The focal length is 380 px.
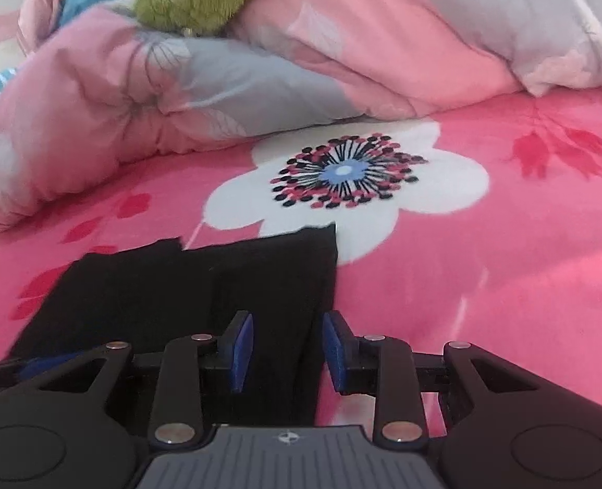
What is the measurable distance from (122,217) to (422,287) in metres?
0.314

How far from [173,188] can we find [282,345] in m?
0.274

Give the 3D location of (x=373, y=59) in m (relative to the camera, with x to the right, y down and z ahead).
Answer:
(0.069, -0.170, 0.327)

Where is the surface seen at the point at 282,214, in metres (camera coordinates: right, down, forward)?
(-0.015, -0.024, 0.306)

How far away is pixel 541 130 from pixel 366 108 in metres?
0.177

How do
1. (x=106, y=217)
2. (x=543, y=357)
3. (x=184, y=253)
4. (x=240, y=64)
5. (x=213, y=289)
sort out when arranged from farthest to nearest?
(x=106, y=217) → (x=240, y=64) → (x=184, y=253) → (x=213, y=289) → (x=543, y=357)

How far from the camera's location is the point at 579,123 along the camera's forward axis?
303 millimetres

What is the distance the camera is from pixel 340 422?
0.147 meters

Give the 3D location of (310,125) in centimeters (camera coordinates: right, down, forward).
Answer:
(1.1, -12.9, 41.2)

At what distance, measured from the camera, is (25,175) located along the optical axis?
0.374 meters

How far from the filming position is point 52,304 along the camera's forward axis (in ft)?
0.848

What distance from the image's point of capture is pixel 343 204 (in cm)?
29.6

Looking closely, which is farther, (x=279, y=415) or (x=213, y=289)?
(x=213, y=289)

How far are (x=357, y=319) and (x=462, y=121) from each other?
256 mm

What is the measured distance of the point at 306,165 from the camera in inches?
14.24

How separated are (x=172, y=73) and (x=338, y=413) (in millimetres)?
347

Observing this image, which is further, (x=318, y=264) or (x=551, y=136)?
(x=551, y=136)

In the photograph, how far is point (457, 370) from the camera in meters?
0.079

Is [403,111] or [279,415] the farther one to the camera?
[403,111]

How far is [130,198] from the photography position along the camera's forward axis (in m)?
0.410

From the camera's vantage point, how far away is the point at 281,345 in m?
0.183

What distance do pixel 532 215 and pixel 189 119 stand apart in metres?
0.338

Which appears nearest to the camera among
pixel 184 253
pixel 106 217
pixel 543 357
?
pixel 543 357
